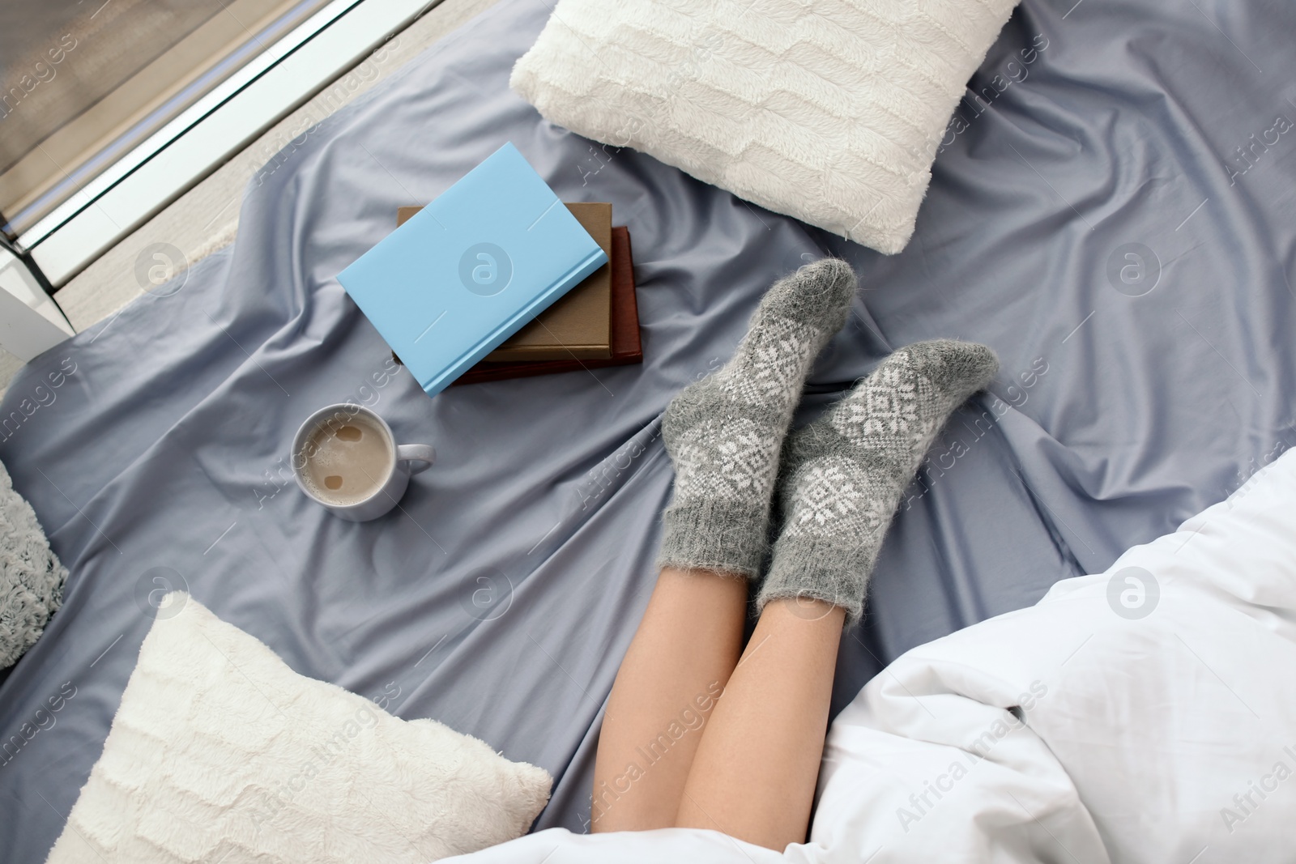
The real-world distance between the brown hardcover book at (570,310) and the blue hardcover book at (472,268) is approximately 10 cm.
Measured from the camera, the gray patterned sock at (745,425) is 83 cm away.
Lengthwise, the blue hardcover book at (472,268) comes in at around 20 cm.
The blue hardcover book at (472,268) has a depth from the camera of 81 cm.
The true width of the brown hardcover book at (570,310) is 15 cm.
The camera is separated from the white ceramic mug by 77 cm.
